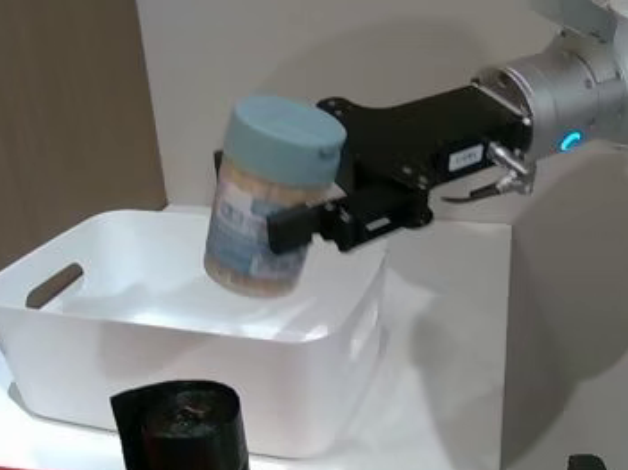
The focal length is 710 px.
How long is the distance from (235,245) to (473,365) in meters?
0.40

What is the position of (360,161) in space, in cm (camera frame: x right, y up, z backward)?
(2.2, 3.3, -32.3)

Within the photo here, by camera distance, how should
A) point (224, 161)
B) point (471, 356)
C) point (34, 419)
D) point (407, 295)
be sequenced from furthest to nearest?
point (407, 295) → point (471, 356) → point (34, 419) → point (224, 161)

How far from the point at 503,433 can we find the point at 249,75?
0.67 meters

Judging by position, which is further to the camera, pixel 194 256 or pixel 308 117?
pixel 194 256

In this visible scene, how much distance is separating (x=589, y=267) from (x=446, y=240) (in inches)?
8.66

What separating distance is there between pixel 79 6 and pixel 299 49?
26.2 cm

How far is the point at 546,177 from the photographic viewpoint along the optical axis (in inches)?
36.33

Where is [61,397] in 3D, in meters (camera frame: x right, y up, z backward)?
(-0.199, -0.130, -0.581)

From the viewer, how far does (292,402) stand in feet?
1.68

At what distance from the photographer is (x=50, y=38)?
2.592ft

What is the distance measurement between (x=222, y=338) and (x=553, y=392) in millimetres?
723

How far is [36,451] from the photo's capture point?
1.870 ft

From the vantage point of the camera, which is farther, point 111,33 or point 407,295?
point 111,33

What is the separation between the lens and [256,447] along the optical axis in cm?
54.5

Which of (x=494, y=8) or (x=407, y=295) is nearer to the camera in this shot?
(x=407, y=295)

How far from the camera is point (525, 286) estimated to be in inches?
39.18

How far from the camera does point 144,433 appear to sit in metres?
0.33

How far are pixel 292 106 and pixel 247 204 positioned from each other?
0.05m

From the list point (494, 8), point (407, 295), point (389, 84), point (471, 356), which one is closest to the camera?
point (471, 356)

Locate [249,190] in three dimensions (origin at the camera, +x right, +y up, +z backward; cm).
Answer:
(-2.6, 1.9, -30.4)

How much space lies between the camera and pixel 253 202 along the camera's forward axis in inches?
12.02

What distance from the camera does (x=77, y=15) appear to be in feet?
2.73
